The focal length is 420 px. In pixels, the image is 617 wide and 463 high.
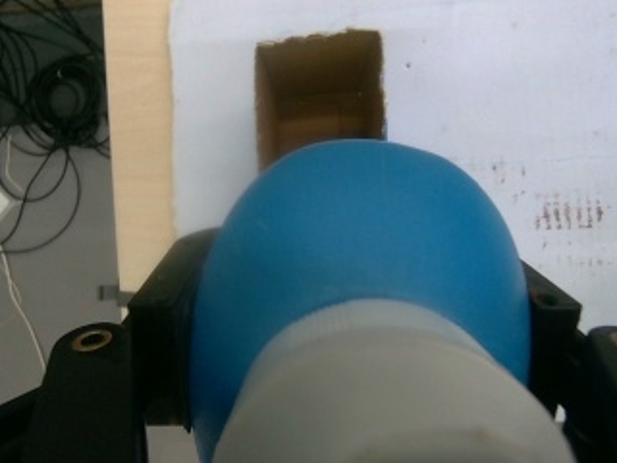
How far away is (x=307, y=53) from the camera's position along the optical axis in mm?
349

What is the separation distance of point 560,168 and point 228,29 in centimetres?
40.9

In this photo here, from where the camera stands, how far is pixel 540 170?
476 millimetres

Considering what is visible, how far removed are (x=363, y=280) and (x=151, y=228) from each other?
1.631 ft

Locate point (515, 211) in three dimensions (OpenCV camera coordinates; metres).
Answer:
(0.233, -0.023, 0.480)

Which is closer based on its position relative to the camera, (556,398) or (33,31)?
(556,398)

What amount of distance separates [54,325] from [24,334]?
11.0 centimetres

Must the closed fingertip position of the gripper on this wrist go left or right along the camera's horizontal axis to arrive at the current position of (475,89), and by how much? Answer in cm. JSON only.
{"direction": "right", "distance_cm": 18.1}

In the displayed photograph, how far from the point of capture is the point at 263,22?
48.2cm

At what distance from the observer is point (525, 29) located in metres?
0.466

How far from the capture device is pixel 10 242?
4.091ft

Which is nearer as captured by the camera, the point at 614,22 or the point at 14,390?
the point at 614,22

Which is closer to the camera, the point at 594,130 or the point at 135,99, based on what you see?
the point at 594,130

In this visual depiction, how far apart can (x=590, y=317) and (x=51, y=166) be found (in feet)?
4.432

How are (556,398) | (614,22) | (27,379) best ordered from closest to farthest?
1. (556,398)
2. (614,22)
3. (27,379)

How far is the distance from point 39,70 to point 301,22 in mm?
1058

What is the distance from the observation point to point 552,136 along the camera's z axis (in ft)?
1.551

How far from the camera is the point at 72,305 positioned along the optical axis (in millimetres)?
1250

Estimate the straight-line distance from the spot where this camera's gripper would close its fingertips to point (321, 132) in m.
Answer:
0.386

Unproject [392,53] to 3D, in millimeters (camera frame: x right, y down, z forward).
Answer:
(94, -201, 476)

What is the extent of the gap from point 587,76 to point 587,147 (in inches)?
3.04

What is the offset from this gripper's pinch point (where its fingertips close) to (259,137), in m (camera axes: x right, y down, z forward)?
(-0.043, -0.080, 0.210)

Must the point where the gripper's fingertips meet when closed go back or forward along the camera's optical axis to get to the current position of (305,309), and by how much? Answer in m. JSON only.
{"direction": "back", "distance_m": 0.046}

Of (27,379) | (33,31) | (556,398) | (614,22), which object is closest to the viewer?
(556,398)

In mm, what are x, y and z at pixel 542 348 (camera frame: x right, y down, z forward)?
(44, 22, 80)

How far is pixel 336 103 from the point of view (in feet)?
1.562

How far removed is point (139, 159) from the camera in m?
0.515
